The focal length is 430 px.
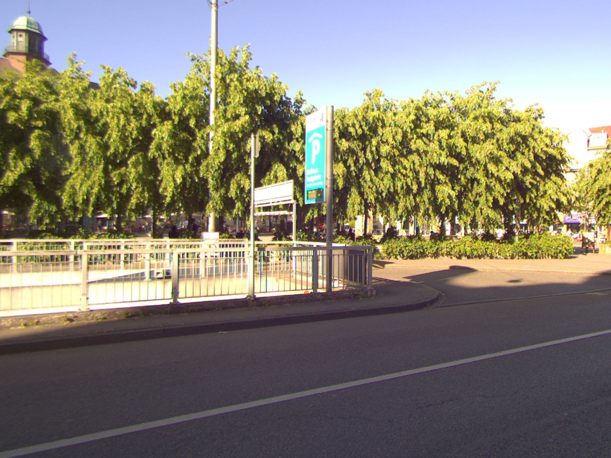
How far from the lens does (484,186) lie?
740 inches

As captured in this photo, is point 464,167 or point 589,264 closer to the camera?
point 589,264

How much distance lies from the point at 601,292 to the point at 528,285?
68.8 inches

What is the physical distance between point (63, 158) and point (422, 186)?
14345mm

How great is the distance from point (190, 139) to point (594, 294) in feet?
47.5

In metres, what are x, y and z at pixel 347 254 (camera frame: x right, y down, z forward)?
(1.01, 0.57, 10.01)

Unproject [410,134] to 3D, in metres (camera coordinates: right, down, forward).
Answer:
(4.84, -4.17, 19.36)

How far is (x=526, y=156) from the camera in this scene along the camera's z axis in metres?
19.2

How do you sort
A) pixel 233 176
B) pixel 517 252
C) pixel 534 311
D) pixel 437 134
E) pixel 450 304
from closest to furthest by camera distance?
pixel 534 311 < pixel 450 304 < pixel 233 176 < pixel 437 134 < pixel 517 252

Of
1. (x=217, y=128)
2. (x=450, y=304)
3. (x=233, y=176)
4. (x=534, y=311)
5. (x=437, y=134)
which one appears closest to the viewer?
(x=534, y=311)

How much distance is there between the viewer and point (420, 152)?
18.4 meters

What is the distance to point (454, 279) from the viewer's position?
12444mm

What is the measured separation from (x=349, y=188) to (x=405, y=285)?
322 inches

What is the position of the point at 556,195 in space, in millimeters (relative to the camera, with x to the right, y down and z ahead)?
(12387, -1587, 19988)

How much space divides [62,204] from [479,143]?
17147mm

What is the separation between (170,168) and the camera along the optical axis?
655 inches

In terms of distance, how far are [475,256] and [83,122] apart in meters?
16.8

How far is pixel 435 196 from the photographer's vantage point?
66.0 feet

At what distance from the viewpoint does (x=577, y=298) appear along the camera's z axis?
939 cm

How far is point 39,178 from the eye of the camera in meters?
17.0

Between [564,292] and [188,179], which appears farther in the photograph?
[188,179]

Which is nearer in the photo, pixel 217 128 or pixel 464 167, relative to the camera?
pixel 217 128

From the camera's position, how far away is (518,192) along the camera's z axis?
68.5 ft
